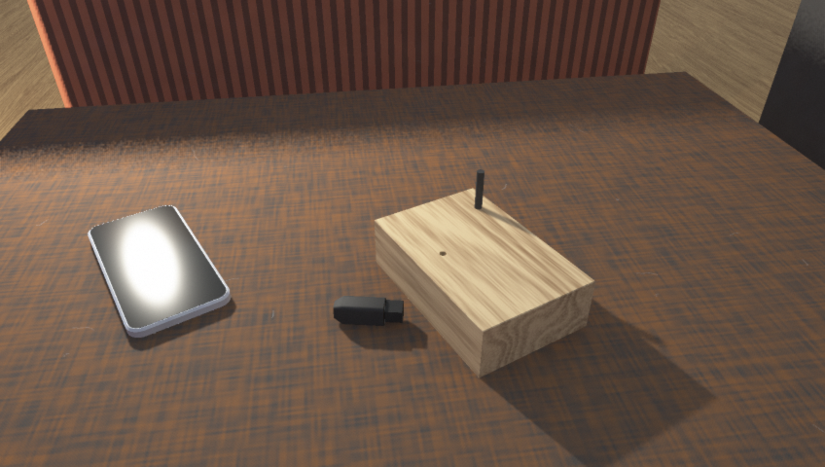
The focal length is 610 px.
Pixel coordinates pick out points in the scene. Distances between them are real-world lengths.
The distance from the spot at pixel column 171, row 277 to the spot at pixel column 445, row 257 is 19.9 centimetres.
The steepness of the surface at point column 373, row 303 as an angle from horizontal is 1 deg.
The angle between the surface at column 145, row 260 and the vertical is 90 deg.
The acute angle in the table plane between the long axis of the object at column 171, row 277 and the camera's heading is 34 deg.
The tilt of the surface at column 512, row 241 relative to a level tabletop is 0 deg.
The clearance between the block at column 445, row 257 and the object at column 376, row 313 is 1.1 centimetres.
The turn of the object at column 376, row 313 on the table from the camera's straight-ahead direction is 86 deg.
